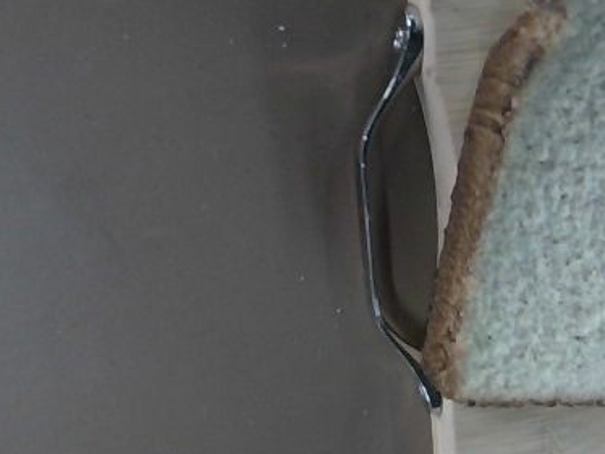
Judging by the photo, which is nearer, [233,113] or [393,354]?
[233,113]

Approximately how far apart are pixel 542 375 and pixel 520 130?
69 mm

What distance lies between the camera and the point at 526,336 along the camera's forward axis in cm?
19.8

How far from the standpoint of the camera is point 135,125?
19.3cm

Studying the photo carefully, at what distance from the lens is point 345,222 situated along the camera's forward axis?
0.689 feet

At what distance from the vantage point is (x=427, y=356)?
205mm

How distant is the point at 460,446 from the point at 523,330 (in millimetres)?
46

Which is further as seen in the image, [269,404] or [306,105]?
[269,404]

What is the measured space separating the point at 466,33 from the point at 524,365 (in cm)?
8.9

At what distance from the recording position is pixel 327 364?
22.4 cm

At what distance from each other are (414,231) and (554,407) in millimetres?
69

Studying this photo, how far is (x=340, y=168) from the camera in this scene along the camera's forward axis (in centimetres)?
20.5

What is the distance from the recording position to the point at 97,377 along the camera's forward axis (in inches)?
8.46

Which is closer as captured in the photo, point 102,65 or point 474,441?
point 102,65

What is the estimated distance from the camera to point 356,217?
8.27 inches

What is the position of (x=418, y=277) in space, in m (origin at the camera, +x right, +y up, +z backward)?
(0.034, -0.015, -0.218)

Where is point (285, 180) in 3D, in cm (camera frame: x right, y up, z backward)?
(-0.5, 1.3, -20.3)

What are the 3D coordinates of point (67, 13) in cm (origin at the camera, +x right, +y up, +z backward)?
(-5.6, 5.1, -18.3)

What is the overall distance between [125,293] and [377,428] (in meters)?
0.088

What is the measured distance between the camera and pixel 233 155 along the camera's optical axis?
0.199 meters
